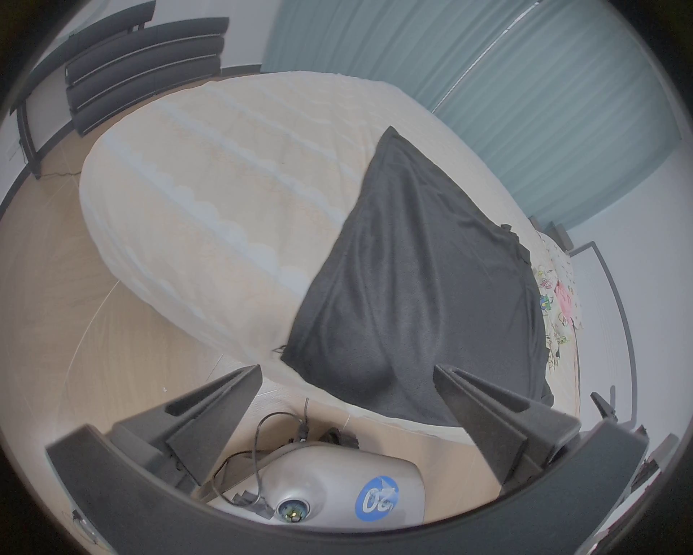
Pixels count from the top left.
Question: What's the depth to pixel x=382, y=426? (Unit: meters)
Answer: About 0.498 m.

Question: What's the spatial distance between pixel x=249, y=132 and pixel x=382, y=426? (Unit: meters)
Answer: About 0.754 m.

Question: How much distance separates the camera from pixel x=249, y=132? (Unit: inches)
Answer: About 6.4 in.

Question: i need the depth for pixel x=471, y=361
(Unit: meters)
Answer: About 0.172 m.

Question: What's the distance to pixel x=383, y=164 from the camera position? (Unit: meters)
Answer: About 0.228 m.

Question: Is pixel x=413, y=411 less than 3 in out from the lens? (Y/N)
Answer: N.

